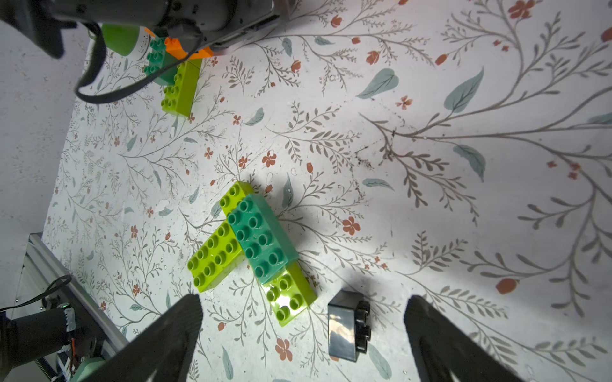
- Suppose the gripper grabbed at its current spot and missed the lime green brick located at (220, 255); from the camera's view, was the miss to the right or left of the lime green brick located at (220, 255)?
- right
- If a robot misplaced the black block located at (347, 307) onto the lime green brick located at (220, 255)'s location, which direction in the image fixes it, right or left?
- right
